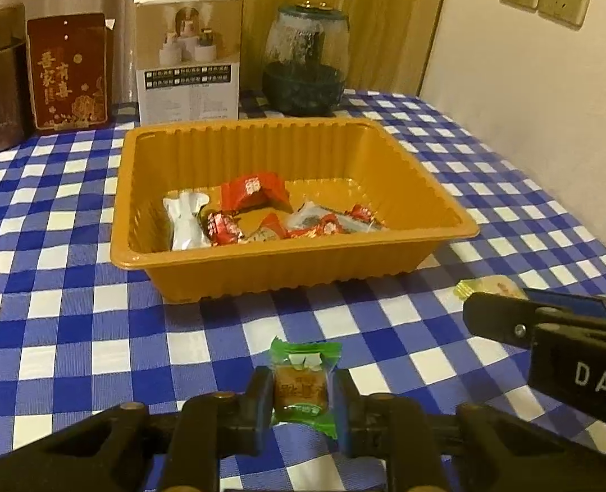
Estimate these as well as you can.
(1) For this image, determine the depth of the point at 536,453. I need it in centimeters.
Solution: About 7 cm.
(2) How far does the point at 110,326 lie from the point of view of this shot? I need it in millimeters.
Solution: About 275 mm.
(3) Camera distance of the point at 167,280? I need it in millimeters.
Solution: About 278 mm.
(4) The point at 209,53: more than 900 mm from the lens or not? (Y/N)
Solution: N.
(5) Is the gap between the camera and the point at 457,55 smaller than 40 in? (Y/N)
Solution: Y.
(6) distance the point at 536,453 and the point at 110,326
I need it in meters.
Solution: About 0.28 m.
